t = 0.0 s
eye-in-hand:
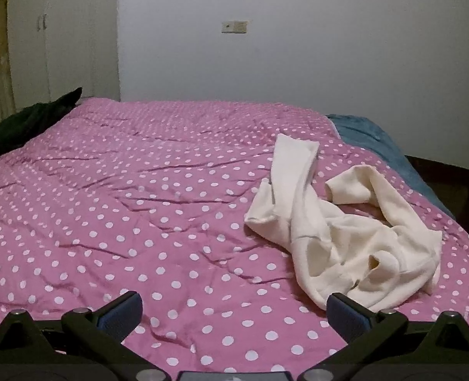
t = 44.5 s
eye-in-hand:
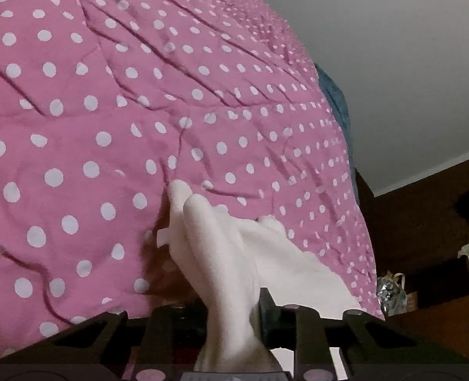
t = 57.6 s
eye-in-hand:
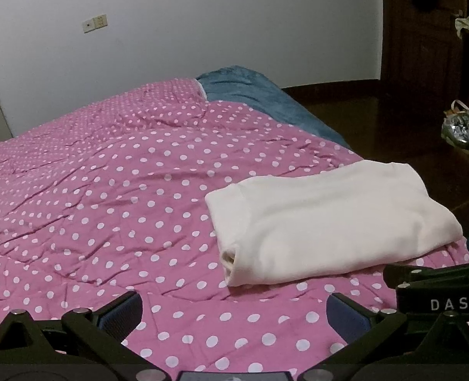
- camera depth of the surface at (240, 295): 235 mm.
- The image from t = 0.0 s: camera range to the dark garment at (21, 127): 845 mm.
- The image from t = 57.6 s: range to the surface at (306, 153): 465 mm.
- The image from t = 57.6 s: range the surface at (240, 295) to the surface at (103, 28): 2055 mm.
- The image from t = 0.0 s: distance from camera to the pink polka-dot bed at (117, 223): 329 mm.
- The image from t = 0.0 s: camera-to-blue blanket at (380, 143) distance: 915 mm.
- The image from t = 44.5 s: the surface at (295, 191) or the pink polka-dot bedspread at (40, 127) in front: The pink polka-dot bedspread at (40, 127).
